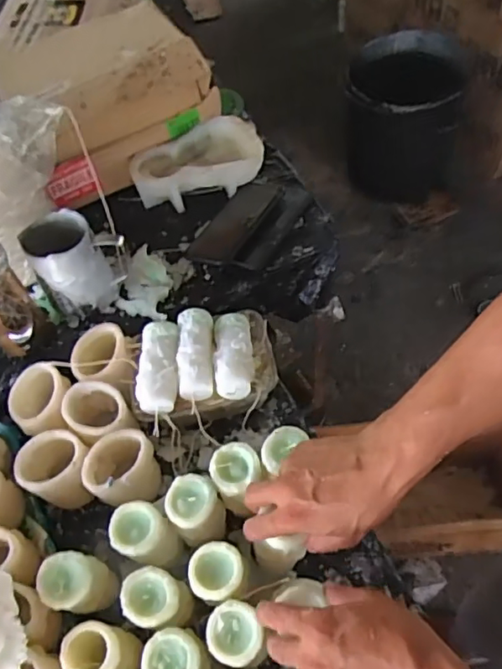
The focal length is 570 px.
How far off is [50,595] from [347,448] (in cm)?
30.1

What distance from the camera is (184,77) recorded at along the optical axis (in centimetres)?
74.2

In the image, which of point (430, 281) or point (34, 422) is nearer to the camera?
point (34, 422)

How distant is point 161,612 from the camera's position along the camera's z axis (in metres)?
0.477

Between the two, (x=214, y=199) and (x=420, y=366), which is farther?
(x=420, y=366)

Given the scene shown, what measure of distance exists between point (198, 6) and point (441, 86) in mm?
1180

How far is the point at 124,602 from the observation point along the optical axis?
48.2 centimetres

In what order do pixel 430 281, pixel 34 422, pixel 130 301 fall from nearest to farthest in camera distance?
pixel 34 422
pixel 130 301
pixel 430 281

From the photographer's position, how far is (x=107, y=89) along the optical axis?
730mm

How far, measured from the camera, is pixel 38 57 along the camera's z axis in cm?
90.4

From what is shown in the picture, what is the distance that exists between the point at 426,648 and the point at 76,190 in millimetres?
708

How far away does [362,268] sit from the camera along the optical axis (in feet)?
5.374

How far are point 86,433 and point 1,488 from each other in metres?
0.106

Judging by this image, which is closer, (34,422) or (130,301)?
(34,422)

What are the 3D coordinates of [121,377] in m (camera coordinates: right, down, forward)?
(-0.147, 0.050, 0.637)

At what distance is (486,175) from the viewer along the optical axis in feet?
5.653

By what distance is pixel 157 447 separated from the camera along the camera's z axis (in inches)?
26.06

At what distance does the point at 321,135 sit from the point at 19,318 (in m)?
1.300

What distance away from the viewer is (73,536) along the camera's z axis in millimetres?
616

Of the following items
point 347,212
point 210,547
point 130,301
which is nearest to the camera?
point 210,547

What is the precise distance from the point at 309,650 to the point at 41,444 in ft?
1.180

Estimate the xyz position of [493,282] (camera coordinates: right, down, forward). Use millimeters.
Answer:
(647, -135, 1561)

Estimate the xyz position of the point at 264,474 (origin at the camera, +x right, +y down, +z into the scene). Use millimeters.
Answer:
(13, 138, 545)
